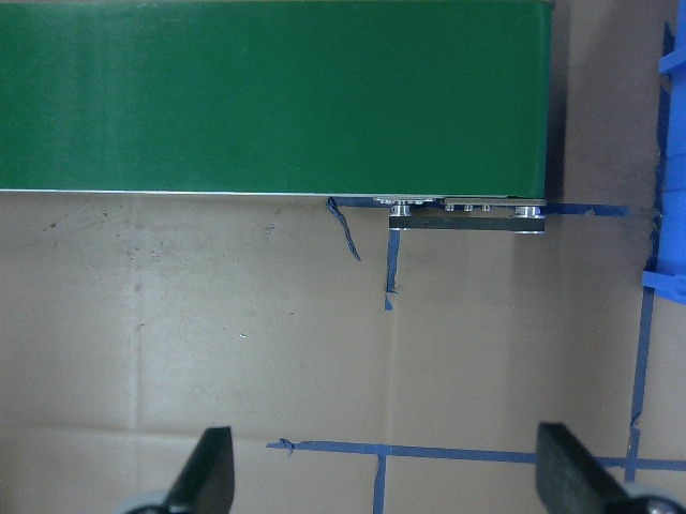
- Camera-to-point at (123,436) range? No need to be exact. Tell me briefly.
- The depth at the point at (123,436) is 498 mm.
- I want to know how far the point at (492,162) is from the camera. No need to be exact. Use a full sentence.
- The camera sees the point at (492,162) at a depth of 390 mm.
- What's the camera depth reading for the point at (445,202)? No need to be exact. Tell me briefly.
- The depth of the point at (445,202) is 387 mm.
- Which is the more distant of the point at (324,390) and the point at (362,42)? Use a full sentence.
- Ranking the point at (324,390) and the point at (362,42) by depth, the farther comes out as the point at (324,390).
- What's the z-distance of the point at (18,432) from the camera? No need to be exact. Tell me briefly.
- The depth at the point at (18,432) is 503 mm.
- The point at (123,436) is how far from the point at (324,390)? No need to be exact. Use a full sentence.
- The distance from the point at (324,390) to the point at (123,436) is 208 mm.
